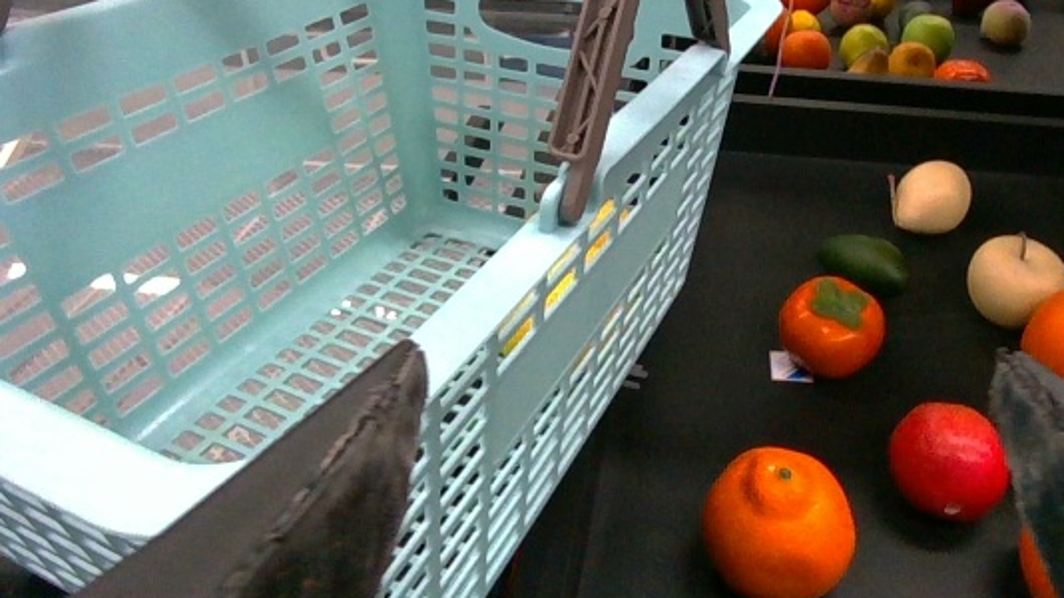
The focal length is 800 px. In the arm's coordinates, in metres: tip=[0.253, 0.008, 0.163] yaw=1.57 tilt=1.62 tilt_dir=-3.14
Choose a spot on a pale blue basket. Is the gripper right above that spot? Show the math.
Pale blue basket: at (301, 178)
Where the gripper would land: below the image
Error right in the image ≈ -0.204 m
Error up in the image ≈ 0.347 m
Image right, in the arm's axes = (cos(yaw), sin(yaw)) = (cos(1.57), sin(1.57)) = (0.001, 1.000)
Image up, in the arm's axes = (-sin(yaw), cos(yaw)) = (-1.000, 0.001)
Move = error right × image right + error up × image up = -0.204 × (0.001, 1.000) + 0.347 × (-1.000, 0.001) = (-0.347, -0.204) m
New position = tip + move = (0.253, 0.008) + (-0.347, -0.204) = (-0.094, -0.196) m
Length of the move = √((-0.347)² + (-0.204)²) = 0.403 m
Lined up (within 0.02 m)? 0.403 ≥ 0.02, so no
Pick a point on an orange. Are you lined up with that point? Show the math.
Orange: at (780, 523)
Where the gripper would land: below the image
Error right in the image ≈ 0.086 m
Error up in the image ≈ 0.247 m
Image right, in the arm's axes = (cos(yaw), sin(yaw)) = (cos(1.57), sin(1.57)) = (0.001, 1.000)
Image up, in the arm's axes = (-sin(yaw), cos(yaw)) = (-1.000, 0.001)
Move = error right × image right + error up × image up = 0.086 × (0.001, 1.000) + 0.247 × (-1.000, 0.001) = (-0.247, 0.086) m
New position = tip + move = (0.253, 0.008) + (-0.247, 0.086) = (0.006, 0.094) m
Length of the move = √((-0.247)² + 0.086²) = 0.262 m
Lined up (within 0.02 m)? 0.262 ≥ 0.02, so no
